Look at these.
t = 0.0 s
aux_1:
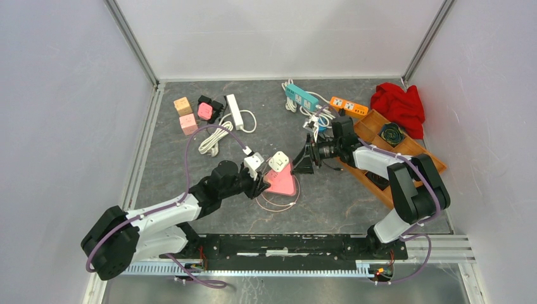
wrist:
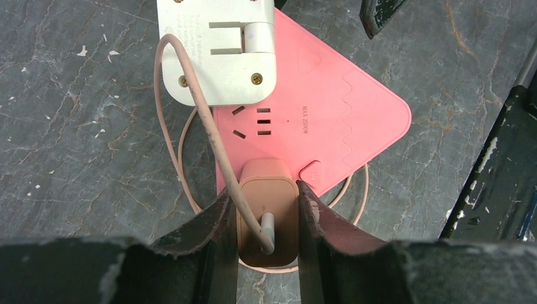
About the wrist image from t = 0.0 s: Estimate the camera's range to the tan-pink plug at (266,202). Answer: 11.7 cm
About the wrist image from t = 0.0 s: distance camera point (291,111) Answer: 15.1 cm
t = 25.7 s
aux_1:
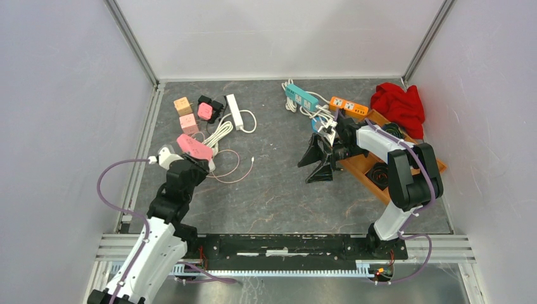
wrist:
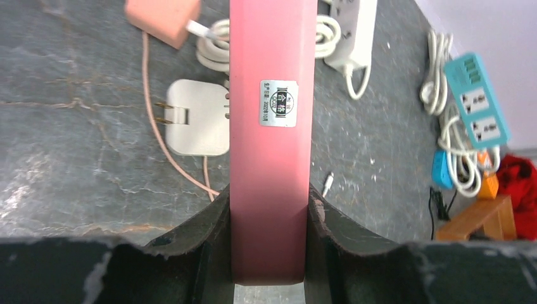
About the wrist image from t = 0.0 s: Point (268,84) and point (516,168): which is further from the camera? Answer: point (516,168)
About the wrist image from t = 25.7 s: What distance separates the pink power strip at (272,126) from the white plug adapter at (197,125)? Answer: 15.1 cm
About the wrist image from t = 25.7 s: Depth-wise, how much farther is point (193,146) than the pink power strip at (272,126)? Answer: 13.2 cm
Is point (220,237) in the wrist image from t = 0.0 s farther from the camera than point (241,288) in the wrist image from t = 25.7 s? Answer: no
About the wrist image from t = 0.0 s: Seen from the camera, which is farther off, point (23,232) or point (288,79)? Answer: point (23,232)
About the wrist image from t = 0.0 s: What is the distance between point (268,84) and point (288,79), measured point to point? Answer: 1.8 cm
